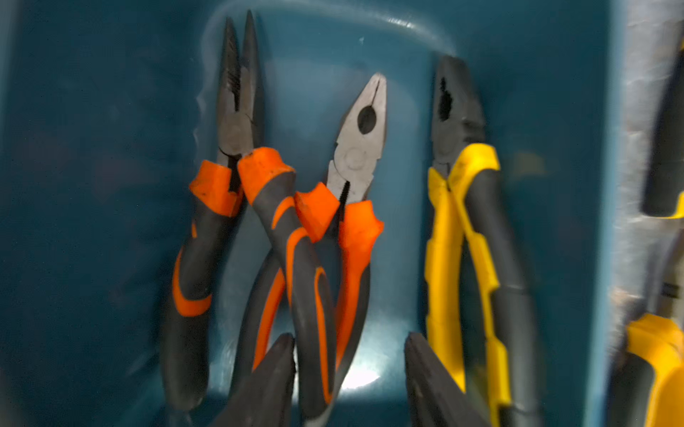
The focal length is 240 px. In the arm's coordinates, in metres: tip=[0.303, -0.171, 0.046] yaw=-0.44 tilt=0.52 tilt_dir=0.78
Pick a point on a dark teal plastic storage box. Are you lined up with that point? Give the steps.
Dark teal plastic storage box: pixel (110, 147)
Spot straight below the gripper: (339, 329)
Error right in the image ≈ -0.073 m
Error up in the image ≈ 0.067 m
Image right, in the arm's axes = (cos(yaw), sin(yaw)) = (cos(-0.44), sin(-0.44)) = (0.905, -0.426)
Image up, in the arm's axes = (-sin(yaw), cos(yaw)) = (0.426, 0.905)
Move = error right × image right + error up × image up = -0.073 × (0.905, -0.426) + 0.067 × (0.426, 0.905) = (-0.038, 0.092) m
New position = tip + move = (0.303, -0.171) + (-0.038, 0.092) = (0.265, -0.079) m
Length of the move = √((-0.038)² + 0.092²) = 0.100 m
Lined up (within 0.02 m)? 0.100 ≥ 0.02, so no
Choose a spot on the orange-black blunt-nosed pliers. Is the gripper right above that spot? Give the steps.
Orange-black blunt-nosed pliers: pixel (357, 147)
Spot straight below the gripper: (339, 329)
Error right in the image ≈ 0.009 m
Error up in the image ≈ 0.079 m
Image right, in the arm's axes = (cos(yaw), sin(yaw)) = (cos(-0.44), sin(-0.44)) = (0.905, -0.426)
Image up, in the arm's axes = (-sin(yaw), cos(yaw)) = (0.426, 0.905)
Move = error right × image right + error up × image up = 0.009 × (0.905, -0.426) + 0.079 × (0.426, 0.905) = (0.042, 0.068) m
New position = tip + move = (0.303, -0.171) + (0.042, 0.068) = (0.345, -0.103) m
Length of the move = √(0.042² + 0.068²) = 0.080 m
Lined up (within 0.02 m)? 0.080 ≥ 0.02, so no
